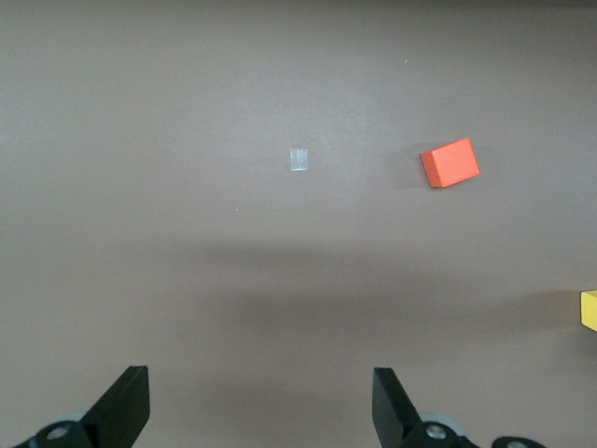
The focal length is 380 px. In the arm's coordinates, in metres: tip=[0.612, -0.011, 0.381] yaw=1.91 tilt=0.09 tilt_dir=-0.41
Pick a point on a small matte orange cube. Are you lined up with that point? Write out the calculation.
Small matte orange cube: at (450, 164)
Where the gripper would land: (294, 234)
Error right in the image ≈ 0.200 m
Error up in the image ≈ 0.094 m
Image right, in the arm's axes = (cos(yaw), sin(yaw)) = (cos(1.91), sin(1.91)) = (-0.333, 0.943)
Image up, in the arm's axes = (-sin(yaw), cos(yaw)) = (-0.943, -0.333)
Move = error right × image right + error up × image up = 0.200 × (-0.333, 0.943) + 0.094 × (-0.943, -0.333) = (-0.155, 0.157) m
Goal = tip + move = (0.612, -0.011) + (-0.155, 0.157) = (0.457, 0.146) m
Length of the move = √((-0.155)² + 0.157²) = 0.221 m
Lined up (within 0.02 m)? 0.221 ≥ 0.02, so no
